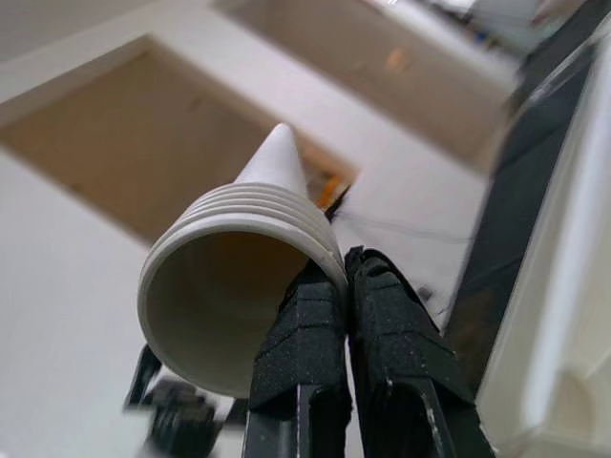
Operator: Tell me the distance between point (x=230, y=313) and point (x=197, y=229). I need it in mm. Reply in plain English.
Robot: The distance is about 44 mm.
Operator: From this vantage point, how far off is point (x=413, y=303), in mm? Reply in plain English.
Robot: Estimated at 71 mm.
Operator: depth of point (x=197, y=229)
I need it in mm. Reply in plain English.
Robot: Point (x=197, y=229) sits about 82 mm away.
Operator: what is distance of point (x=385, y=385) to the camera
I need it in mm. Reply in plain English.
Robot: Close to 57 mm.
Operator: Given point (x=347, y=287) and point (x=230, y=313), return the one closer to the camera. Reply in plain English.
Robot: It looks like point (x=347, y=287) is nearer.
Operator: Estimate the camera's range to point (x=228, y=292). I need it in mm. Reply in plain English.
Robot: Around 119 mm.
